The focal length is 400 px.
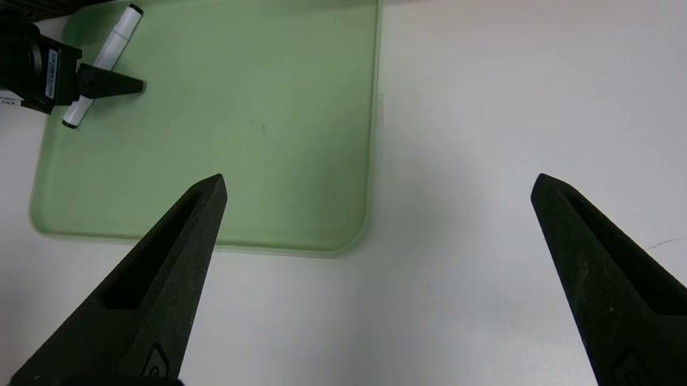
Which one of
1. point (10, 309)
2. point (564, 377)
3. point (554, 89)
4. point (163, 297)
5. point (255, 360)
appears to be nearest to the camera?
point (163, 297)

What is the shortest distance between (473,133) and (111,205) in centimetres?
35.9

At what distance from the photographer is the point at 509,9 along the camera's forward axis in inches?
13.02

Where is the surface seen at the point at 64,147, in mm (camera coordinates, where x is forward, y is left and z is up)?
(448, 313, 51)

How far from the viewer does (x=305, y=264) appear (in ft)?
1.103

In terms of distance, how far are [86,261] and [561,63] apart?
1.552 ft

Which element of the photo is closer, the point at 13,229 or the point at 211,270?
the point at 211,270

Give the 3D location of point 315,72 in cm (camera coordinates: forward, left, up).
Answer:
(37.1, 2.6, 11.1)

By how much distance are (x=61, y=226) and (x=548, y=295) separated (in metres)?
0.472

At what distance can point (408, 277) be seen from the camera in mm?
309

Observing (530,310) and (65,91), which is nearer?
(530,310)

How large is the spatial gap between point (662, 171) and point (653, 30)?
0.107 m

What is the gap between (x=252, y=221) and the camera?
1.178ft

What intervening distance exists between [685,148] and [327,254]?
0.874 ft

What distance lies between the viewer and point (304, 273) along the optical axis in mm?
335

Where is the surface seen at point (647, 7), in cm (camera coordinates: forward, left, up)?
(30.0, -22.6, 13.8)

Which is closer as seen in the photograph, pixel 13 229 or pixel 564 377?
pixel 564 377

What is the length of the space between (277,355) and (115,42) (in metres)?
0.374

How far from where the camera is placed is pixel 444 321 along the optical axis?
0.966 ft

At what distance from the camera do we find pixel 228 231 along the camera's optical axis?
0.364 meters

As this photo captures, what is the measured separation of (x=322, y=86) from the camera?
1.200 feet

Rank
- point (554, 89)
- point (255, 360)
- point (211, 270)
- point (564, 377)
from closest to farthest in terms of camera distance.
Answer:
point (564, 377)
point (554, 89)
point (255, 360)
point (211, 270)

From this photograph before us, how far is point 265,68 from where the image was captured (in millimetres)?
388
